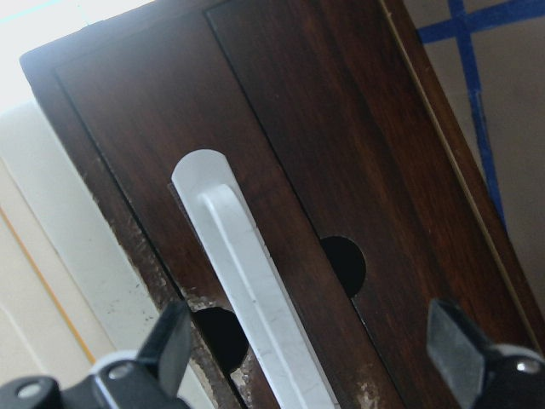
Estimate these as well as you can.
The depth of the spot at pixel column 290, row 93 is 220 millimetres.
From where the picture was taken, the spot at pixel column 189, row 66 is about 207 millimetres away.
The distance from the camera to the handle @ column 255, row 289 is 180 millimetres.
